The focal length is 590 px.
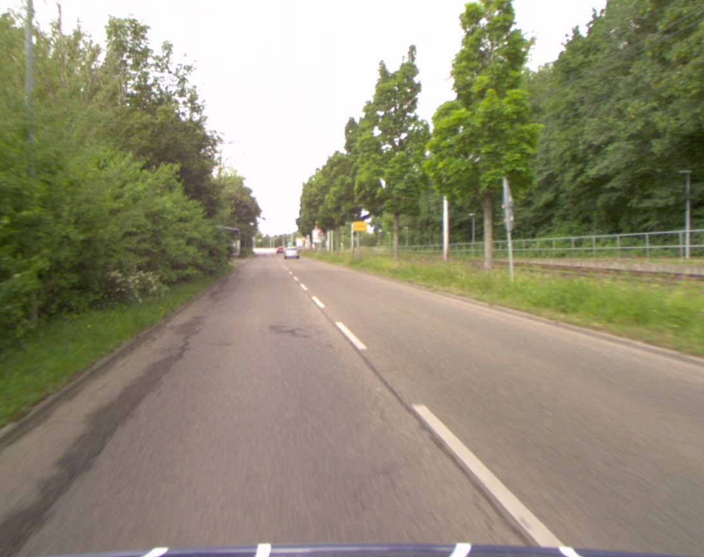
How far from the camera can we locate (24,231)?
6948mm

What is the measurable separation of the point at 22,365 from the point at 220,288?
15822 millimetres

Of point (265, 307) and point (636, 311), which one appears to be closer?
point (636, 311)

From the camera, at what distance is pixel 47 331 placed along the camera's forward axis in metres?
9.31

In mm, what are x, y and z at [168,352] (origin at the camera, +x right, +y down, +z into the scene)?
(-2998, 1198, 9224)

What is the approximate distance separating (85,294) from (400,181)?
20.0 meters

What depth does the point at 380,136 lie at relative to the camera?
29.9 m

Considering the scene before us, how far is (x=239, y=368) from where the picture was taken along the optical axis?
8.03 meters

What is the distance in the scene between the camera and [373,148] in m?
29.9

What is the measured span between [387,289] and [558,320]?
31.8ft

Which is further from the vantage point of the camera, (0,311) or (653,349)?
(653,349)

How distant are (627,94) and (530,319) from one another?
2260cm

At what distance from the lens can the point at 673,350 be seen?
334 inches

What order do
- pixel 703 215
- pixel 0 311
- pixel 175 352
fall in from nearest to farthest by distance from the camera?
pixel 0 311, pixel 175 352, pixel 703 215

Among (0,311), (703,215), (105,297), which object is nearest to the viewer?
(0,311)

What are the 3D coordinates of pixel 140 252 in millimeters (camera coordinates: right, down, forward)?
(-4753, -556, 12512)

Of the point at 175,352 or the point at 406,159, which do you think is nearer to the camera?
the point at 175,352

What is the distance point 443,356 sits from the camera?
881 cm

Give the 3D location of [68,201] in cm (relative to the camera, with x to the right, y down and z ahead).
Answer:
(-413, -111, 801)

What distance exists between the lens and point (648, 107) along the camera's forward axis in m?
29.2

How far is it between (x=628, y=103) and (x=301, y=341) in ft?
84.0

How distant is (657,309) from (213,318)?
8.81 m

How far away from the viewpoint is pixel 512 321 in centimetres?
1242
